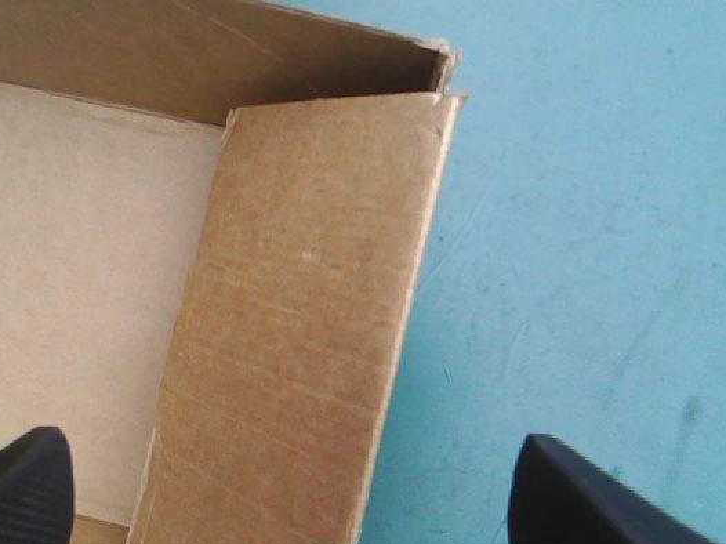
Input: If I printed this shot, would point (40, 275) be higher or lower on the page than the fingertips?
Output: higher
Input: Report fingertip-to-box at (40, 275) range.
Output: roughly 21.0 cm
